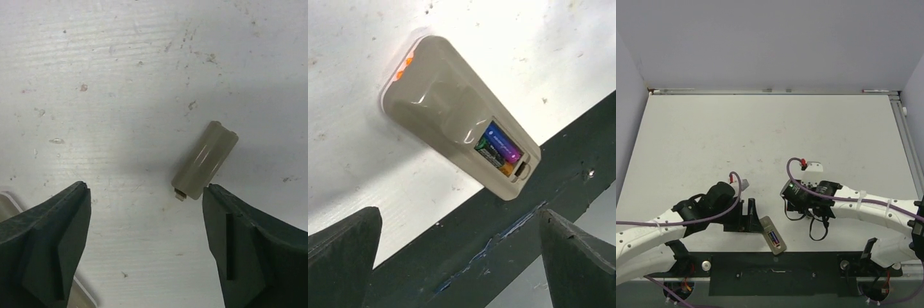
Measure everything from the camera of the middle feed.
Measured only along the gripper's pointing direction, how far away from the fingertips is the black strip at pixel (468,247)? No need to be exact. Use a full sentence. The fingertips would draw even with the black strip at pixel (468,247) after a forward move of 4 cm.
